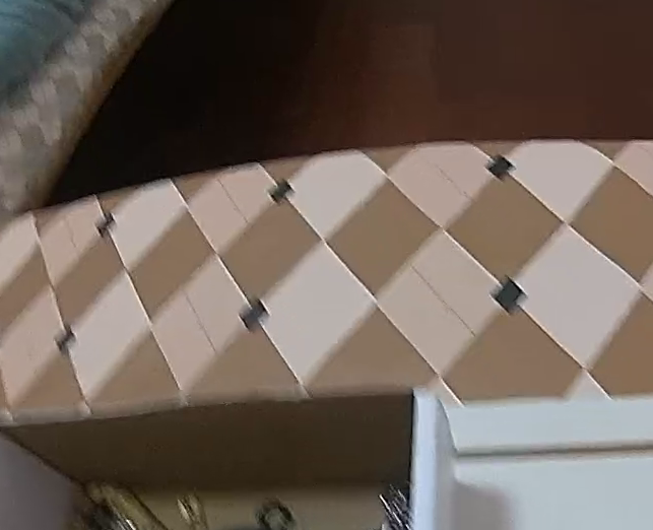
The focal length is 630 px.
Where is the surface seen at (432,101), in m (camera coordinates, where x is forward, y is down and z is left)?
(1.141, -0.312, -0.183)

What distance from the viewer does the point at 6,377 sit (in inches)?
13.29

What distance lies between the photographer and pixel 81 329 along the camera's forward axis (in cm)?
33.9

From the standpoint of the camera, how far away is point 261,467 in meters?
0.226

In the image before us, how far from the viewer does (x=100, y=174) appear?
1299 mm

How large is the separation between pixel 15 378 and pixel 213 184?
16.3 centimetres

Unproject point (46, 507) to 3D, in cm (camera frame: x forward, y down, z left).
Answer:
(24.1, 9.5, 12.7)

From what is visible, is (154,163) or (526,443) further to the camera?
(154,163)

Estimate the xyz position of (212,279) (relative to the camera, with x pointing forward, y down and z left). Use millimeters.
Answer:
(329, 6, 60)

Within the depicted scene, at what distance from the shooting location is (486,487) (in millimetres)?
218

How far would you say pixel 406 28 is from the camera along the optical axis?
1.344 m

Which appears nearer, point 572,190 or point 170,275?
point 572,190

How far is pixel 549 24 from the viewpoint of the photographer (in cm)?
124.6

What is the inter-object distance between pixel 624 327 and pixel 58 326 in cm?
30.3

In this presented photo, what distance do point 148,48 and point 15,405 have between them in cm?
154.0

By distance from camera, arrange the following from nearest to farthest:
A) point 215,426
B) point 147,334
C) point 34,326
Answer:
point 215,426 → point 147,334 → point 34,326

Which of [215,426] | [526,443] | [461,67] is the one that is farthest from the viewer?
[461,67]

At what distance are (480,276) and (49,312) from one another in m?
0.253

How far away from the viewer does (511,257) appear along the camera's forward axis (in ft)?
0.933

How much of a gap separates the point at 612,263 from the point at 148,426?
0.210m

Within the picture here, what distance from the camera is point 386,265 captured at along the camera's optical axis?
0.987 ft

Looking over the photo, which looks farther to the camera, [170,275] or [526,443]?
[170,275]

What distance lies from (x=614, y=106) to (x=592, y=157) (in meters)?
0.837
